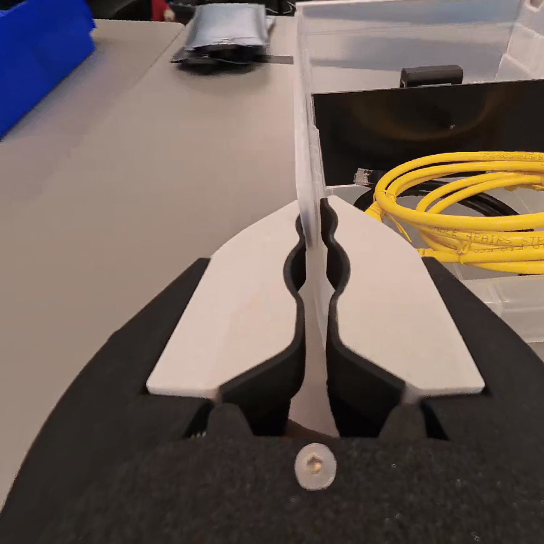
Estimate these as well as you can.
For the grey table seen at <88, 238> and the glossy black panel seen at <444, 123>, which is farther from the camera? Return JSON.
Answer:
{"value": "grey table"}
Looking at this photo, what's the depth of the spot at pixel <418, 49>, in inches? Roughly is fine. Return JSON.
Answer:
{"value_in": 11}
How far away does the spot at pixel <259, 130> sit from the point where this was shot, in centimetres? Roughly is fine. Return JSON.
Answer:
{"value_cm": 38}
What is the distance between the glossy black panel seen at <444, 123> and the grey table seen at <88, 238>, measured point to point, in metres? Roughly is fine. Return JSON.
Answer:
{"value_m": 0.30}
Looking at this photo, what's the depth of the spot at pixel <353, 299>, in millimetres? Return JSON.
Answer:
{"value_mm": 82}
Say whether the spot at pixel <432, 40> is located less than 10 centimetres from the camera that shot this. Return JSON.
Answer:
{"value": false}
